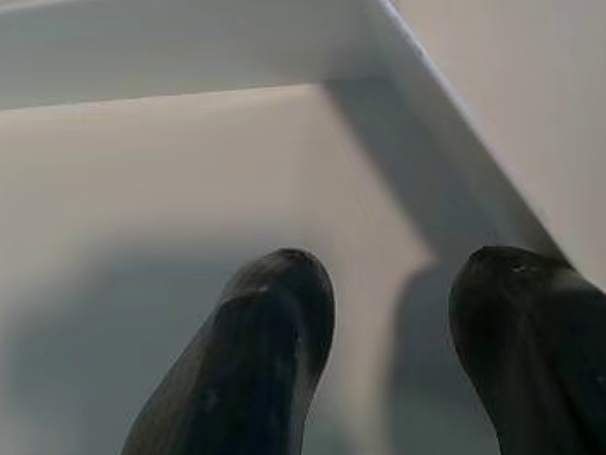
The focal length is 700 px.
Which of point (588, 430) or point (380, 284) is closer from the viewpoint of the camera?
point (588, 430)

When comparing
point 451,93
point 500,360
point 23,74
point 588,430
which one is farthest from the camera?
point 23,74

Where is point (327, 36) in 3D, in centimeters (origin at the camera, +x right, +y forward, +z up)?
(0.4, 11.8, 3.3)

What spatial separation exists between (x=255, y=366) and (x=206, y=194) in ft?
0.217

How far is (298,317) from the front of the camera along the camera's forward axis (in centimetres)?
8.0

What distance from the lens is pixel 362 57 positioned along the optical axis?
0.120 metres

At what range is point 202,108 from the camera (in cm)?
13.4

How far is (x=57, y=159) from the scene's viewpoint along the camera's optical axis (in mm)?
143

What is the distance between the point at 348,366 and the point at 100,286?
0.050m

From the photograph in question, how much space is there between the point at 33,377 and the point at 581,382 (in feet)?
0.325

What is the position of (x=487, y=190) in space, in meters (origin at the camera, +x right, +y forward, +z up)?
(0.030, 0.110, 0.006)

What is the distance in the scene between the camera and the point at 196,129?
134 millimetres

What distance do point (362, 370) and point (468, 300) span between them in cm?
2.8

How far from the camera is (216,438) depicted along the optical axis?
62mm

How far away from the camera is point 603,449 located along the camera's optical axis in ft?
0.196

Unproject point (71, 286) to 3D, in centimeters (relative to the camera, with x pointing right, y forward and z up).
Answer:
(-4.3, 13.3, -1.1)

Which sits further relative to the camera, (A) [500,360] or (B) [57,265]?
(B) [57,265]

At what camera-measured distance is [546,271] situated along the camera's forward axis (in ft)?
0.266

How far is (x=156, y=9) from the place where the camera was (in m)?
0.120

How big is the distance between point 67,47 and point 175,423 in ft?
0.290

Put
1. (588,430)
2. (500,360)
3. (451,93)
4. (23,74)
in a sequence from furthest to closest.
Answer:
(23,74) > (451,93) > (500,360) > (588,430)

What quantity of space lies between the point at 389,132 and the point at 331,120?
0.011m

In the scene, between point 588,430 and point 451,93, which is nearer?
point 588,430
